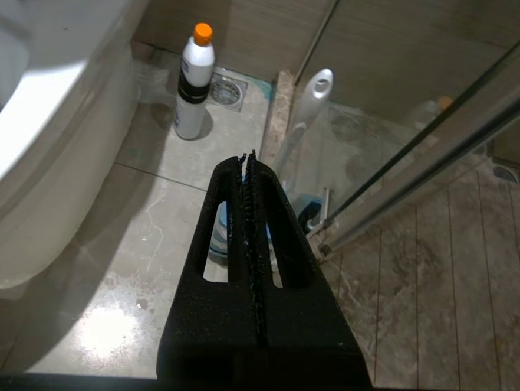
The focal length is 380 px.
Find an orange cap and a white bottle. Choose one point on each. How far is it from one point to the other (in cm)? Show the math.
Orange cap: at (204, 31), depth ~ 65.2 cm
White bottle: at (198, 56), depth ~ 67.0 cm
Offset across the image ~ 3.9 cm
Depth offset = 67.0 - 65.2 = 1.8 cm
Distance = sqrt(offset across the image**2 + depth offset**2) = sqrt(3.9**2 + 1.8**2) = 4.3 cm
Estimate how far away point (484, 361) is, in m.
0.756
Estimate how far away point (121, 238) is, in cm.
73.8
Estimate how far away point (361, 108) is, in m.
0.963
